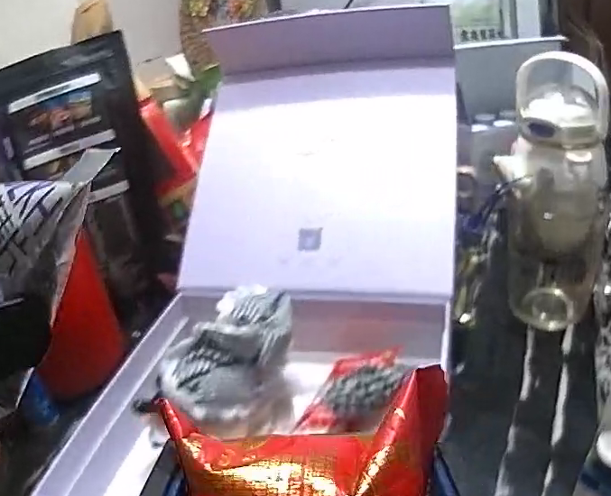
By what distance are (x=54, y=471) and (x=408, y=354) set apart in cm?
26.9

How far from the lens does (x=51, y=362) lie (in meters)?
0.415

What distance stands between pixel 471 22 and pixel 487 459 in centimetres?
55.0

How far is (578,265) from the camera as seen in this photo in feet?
1.277

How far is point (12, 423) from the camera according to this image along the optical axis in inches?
15.86

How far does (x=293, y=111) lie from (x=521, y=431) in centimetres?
32.3

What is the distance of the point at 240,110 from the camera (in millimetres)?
503

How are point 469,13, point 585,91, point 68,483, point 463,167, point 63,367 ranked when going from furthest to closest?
point 469,13
point 463,167
point 585,91
point 63,367
point 68,483

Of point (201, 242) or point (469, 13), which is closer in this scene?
point (201, 242)

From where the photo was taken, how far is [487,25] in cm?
67.2

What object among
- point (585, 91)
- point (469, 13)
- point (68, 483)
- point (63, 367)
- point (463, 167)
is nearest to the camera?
point (68, 483)

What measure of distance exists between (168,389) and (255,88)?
1.008 feet

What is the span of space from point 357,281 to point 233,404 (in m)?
0.136

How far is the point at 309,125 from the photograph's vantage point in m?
0.474

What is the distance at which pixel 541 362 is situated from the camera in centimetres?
39.7

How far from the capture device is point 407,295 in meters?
0.397

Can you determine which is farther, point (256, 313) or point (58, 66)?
point (58, 66)

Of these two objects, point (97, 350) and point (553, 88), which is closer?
point (97, 350)

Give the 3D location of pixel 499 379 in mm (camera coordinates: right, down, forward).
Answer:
(145, 96, 390)

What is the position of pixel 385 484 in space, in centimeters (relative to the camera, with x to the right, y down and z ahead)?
(1.4, 4.0, 8.9)

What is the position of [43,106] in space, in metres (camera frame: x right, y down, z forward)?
(-0.231, -0.130, 0.446)

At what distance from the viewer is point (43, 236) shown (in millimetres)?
130

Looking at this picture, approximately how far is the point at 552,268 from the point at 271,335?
21.8 centimetres
